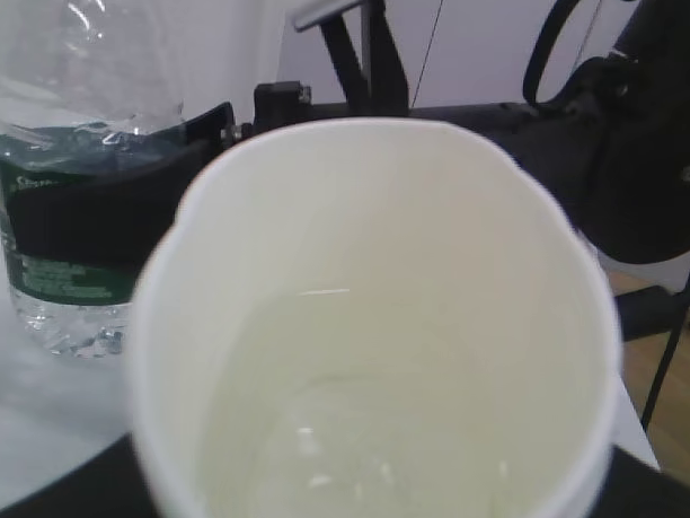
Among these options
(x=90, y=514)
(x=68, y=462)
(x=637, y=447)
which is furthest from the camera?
(x=637, y=447)

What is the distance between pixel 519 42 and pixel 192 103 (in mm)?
884

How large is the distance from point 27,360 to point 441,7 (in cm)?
138.7

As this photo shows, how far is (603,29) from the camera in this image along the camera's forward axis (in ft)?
4.830

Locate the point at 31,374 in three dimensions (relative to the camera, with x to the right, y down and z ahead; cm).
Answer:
(-14.4, 5.3, 25.9)

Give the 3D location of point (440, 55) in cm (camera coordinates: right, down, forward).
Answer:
(25.4, -54.1, 146.5)

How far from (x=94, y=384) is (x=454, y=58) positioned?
55.36 inches

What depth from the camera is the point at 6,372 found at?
0.257 m

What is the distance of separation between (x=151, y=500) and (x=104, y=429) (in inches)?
7.77

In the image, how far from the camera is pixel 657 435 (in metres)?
1.453

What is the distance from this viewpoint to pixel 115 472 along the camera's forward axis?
7.5 centimetres

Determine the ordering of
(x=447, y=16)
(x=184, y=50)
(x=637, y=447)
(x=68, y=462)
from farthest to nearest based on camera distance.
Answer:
(x=447, y=16), (x=184, y=50), (x=637, y=447), (x=68, y=462)

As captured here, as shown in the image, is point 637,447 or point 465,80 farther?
point 465,80

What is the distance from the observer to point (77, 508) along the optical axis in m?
0.066

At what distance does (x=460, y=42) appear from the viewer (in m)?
1.447

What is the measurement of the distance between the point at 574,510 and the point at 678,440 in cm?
167.3

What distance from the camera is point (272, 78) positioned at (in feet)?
4.885

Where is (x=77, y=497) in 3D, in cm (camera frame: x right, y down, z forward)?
(-3.2, 2.9, 6.9)

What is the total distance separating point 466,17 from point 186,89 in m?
0.776

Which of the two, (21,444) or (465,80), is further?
(465,80)

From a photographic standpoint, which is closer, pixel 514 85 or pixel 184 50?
pixel 184 50

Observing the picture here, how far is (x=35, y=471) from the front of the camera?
0.220 metres

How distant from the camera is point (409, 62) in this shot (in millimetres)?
1466
